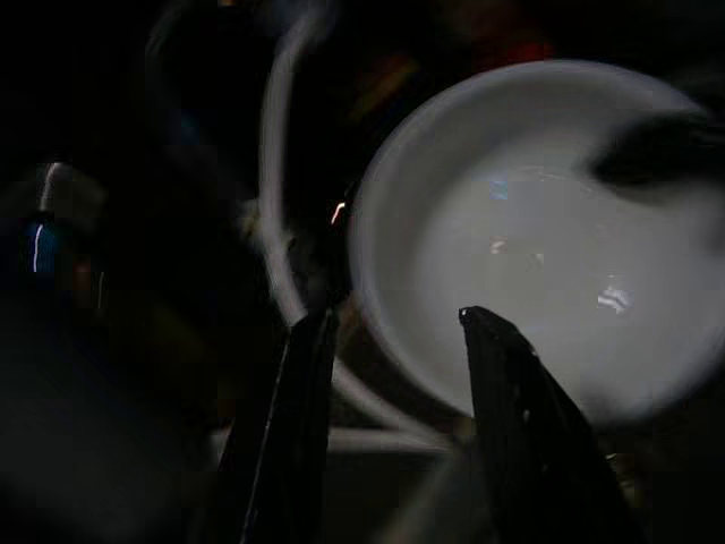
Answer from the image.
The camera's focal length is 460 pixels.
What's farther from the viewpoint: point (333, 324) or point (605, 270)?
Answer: point (605, 270)
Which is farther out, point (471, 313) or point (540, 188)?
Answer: point (540, 188)
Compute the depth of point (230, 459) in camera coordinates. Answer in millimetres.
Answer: 66
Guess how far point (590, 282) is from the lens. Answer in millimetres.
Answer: 191
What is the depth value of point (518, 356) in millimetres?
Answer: 83
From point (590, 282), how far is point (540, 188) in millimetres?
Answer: 45
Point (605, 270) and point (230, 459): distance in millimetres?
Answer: 174
